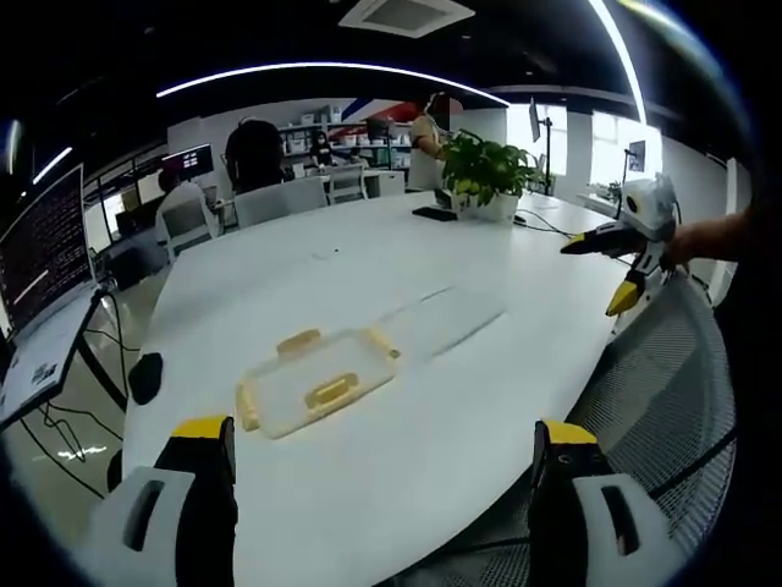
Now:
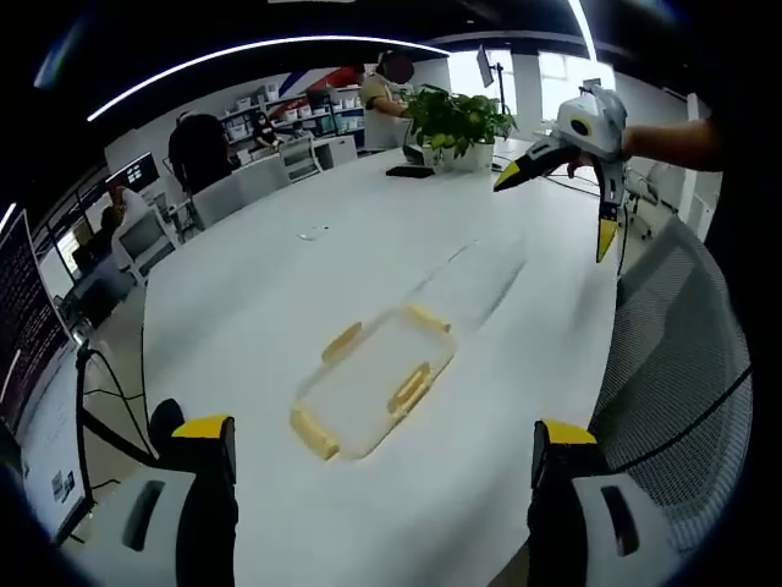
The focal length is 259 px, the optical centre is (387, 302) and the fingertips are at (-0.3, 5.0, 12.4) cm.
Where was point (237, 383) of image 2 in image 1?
[211, 357]
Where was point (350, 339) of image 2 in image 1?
[305, 342]
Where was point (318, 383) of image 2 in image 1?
[273, 372]
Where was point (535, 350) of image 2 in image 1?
[479, 392]
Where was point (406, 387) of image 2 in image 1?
[326, 388]
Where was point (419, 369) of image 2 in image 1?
[344, 377]
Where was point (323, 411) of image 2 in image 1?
[264, 394]
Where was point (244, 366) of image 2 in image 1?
[222, 345]
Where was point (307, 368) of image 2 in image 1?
[266, 357]
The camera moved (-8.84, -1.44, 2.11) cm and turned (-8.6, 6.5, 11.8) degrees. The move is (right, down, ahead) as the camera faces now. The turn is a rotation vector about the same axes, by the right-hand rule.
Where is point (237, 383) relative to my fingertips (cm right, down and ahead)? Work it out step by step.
Match in image 1: (211, 357)
Lens distortion: too large to triangulate
Depth by eye: about 28.1 cm
Right of the camera: about -19.3 cm
Down from the camera: about 10.4 cm
Offset = (right, down, depth) - fingertips = (-19.3, 10.4, 28.1) - (-0.3, 5.0, 12.4) = (-19.0, 5.4, 15.7) cm
If I closed now, would that point be between the fingertips? no
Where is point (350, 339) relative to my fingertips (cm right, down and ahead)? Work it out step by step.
Match in image 1: (305, 342)
Lens distortion: small
Without the rotation = (305, 342) rotated by (8.6, -6.5, -11.8) degrees = (280, 323)
Disparity in x = 280 - 350 = -70 px
Pixels from centre = 280 - 387 = -107 px
Depth = (focal length * move right - pixels from centre * move ahead) / disparity = (259 * (-8.84) - (-107) * 2.11) / (-70) = (-2289.56 - (-225.77)) / (-70) = -2063.79 / (-70) = 29.5 cm
Right of the camera = (x - centre x) * depth / focal length = (350 - 387) * 29.5 / 259 = -4.2 cm
Down from the camera = (y - centre y) * depth / focal length = (339 - 302) * 29.5 / 259 = 4.2 cm
Offset = (right, down, depth) - fingertips = (-4.2, 4.2, 29.5) - (-0.3, 5.0, 12.4) = (-3.9, -0.8, 17.1) cm
If I closed now, would that point be between the fingertips? no
